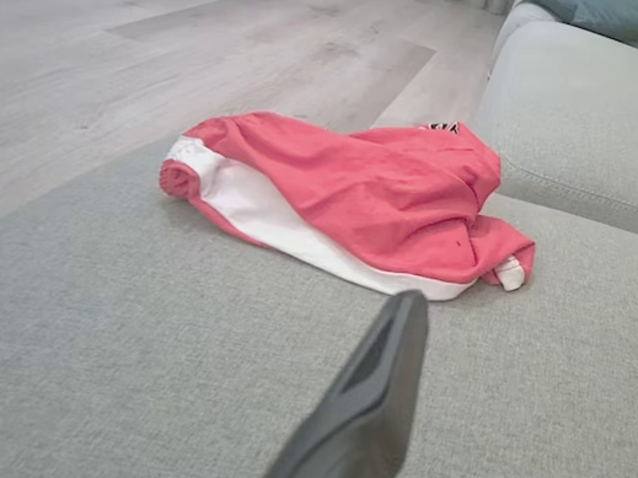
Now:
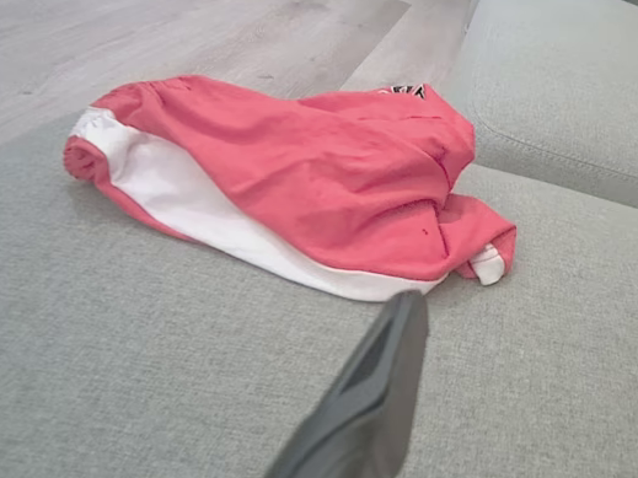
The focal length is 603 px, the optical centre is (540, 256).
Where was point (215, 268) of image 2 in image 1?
[286, 268]
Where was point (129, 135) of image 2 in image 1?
[216, 160]
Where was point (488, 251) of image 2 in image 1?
[511, 262]
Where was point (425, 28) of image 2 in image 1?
[450, 73]
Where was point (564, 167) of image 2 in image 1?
[579, 200]
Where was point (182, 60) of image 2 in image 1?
[225, 100]
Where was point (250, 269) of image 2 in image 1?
[313, 270]
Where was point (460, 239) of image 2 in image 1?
[487, 250]
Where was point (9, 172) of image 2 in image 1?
[112, 189]
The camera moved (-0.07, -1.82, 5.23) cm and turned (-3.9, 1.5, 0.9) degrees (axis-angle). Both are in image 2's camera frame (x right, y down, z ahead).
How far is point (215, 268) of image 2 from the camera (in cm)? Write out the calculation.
In image 1: (286, 268)
Lens distortion: small
With the camera's turn undone = (286, 268) rotated by (3.9, -1.5, -0.9) degrees = (267, 231)
Parallax in x = 267 - 215 = 52 px
Pixels from centre = 267 - 540 = -273 px
Depth = (focal length * move right - pixels from centre * move ahead) / parallax = (603 * (-0.07) - (-273) * 5.23) / 52 = (-42.21 - (-1427.79)) / 52 = 1385.58 / 52 = 26.6 cm
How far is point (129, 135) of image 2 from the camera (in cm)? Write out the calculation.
In image 1: (216, 160)
Lens distortion: too large to triangulate
Depth by eye ≈ 28.3 cm
